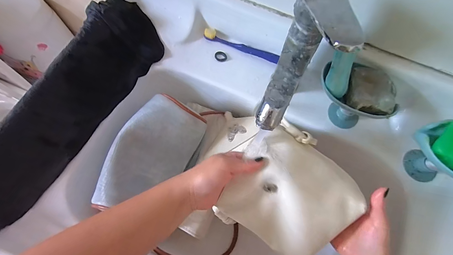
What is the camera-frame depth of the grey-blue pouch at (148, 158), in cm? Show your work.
Opposite edges: (172, 97), (104, 209)
True span across the line of sight ≈ 20.4 cm
Span in the image = √((172 − 104)² + (209 − 97)²) = 131 px
Focal length ≈ 230 px
Depth = focal length × true span / span in the image = 230 × 20.4 / 131 = 35.8 cm
